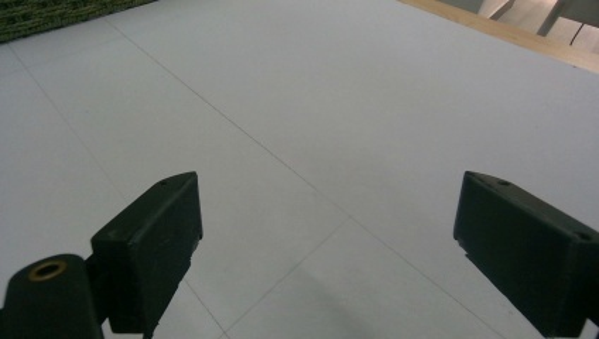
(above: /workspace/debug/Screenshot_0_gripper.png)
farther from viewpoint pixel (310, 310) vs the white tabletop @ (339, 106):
the white tabletop @ (339, 106)
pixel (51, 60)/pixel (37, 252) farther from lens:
pixel (51, 60)
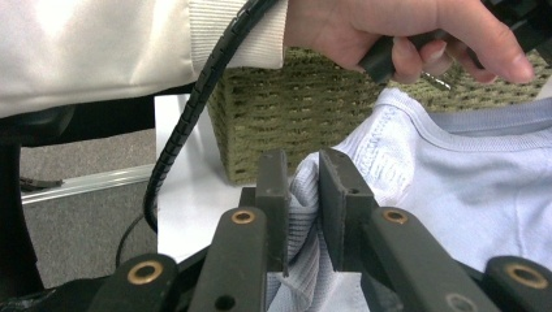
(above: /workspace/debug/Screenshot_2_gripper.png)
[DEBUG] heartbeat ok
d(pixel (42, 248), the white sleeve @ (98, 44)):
106.8 centimeters
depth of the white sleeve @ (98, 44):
17.1 centimeters
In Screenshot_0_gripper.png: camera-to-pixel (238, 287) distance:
16.2 centimeters
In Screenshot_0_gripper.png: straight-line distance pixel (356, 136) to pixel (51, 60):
29.3 centimeters
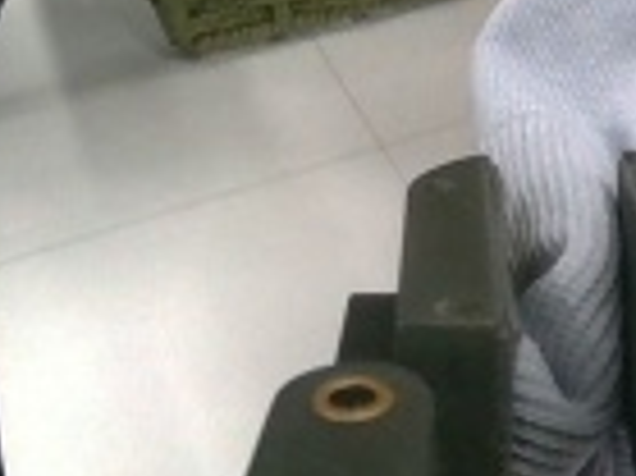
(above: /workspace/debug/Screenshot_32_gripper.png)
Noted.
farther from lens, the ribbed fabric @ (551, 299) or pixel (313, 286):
pixel (313, 286)
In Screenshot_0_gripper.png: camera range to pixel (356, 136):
23.8 centimeters
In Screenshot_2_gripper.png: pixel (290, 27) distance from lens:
18.2 centimeters
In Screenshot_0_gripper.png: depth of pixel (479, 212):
8.4 centimeters
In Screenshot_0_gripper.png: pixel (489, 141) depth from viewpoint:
23.7 centimeters
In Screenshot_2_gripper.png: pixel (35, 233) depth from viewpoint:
96.2 centimeters
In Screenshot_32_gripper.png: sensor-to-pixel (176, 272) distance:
25.2 centimeters
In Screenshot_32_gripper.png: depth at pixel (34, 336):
24.4 centimeters
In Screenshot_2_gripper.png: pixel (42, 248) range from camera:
92.3 centimeters
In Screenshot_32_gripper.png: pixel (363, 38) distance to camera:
31.0 centimeters
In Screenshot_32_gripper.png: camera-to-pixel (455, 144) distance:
27.4 centimeters
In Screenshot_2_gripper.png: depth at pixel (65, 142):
109.2 centimeters
